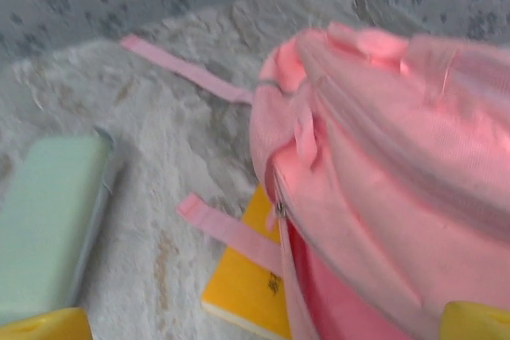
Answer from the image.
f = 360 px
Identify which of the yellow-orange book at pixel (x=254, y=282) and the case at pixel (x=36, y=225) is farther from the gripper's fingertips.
case

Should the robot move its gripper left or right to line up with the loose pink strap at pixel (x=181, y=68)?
left

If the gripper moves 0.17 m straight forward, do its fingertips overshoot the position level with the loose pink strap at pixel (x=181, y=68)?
no

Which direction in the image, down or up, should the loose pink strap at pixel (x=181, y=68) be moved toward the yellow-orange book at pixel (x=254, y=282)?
down

